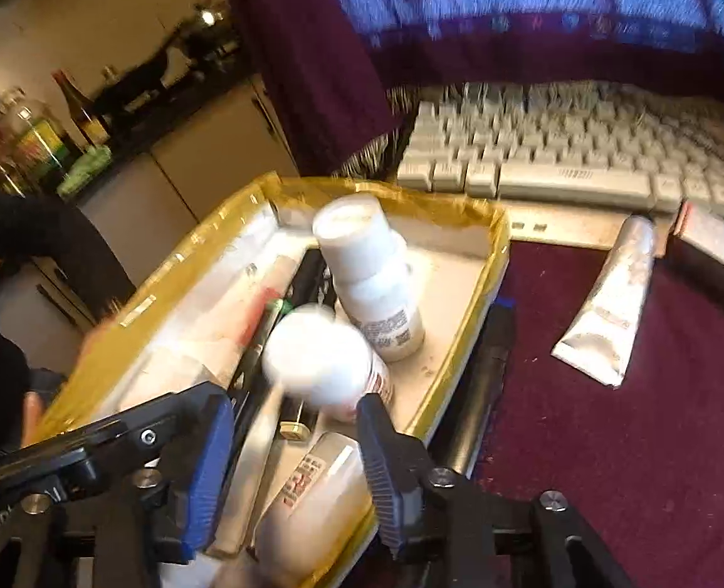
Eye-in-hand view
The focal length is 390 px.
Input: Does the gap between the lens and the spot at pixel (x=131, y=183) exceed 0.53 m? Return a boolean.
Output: true
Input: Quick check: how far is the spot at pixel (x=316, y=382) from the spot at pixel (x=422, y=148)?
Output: 21.1 cm
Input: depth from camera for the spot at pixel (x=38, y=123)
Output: 64.3 cm
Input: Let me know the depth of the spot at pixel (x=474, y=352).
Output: 17.3 cm
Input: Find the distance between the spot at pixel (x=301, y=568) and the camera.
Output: 10.7 cm
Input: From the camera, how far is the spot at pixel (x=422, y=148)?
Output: 27.3 cm
